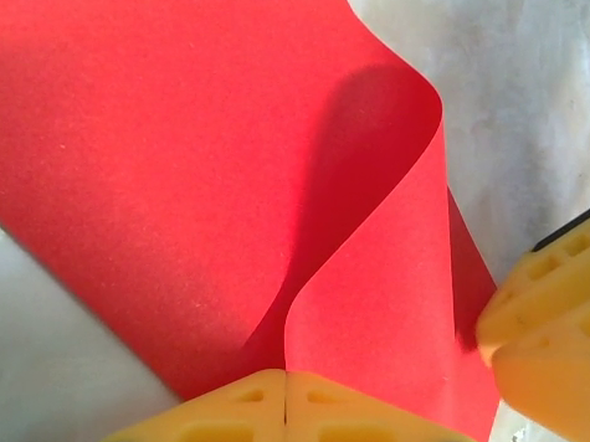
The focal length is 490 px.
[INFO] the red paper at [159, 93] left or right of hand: left
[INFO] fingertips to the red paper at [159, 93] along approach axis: 1.8 cm
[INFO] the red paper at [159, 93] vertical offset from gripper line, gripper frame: up by 5.3 cm
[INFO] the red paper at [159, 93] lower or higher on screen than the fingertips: higher
